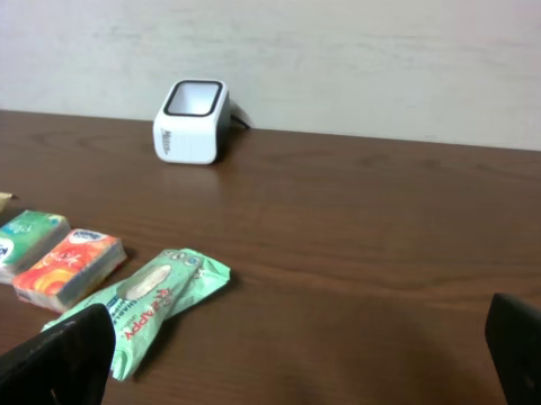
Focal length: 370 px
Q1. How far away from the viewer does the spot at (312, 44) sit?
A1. It's about 52.4 centimetres away.

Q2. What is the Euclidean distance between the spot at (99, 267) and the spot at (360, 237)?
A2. 24.3 centimetres

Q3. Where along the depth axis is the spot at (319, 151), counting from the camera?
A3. Close to 53.9 centimetres.

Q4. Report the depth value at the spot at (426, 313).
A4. Its depth is about 28.8 centimetres.

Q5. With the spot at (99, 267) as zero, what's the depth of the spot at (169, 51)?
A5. Around 25.8 centimetres, I think.

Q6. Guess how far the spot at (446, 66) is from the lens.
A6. That's 49.7 centimetres.

